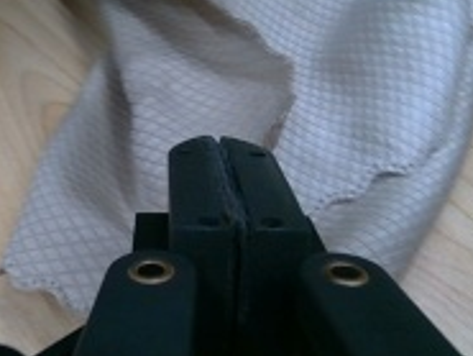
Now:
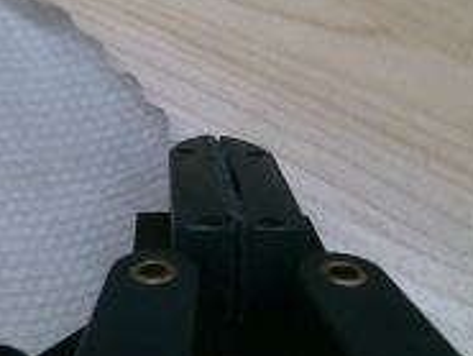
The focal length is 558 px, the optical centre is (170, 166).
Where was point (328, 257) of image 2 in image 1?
on the gripper
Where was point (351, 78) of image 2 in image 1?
out of view
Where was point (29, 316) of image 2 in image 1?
out of view
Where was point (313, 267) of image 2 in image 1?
on the gripper
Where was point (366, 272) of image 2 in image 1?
on the gripper
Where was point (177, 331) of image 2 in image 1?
on the gripper
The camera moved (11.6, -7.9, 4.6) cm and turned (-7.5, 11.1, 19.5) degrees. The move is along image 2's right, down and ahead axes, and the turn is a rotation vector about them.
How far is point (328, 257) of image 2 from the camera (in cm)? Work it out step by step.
Same point in image 1: it moves with the camera, so can't triangulate
Estimated depth ≈ 7.5 cm
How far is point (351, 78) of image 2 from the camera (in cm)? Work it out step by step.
Same point in image 1: out of view, so can't triangulate
Estimated depth ≈ 14.8 cm
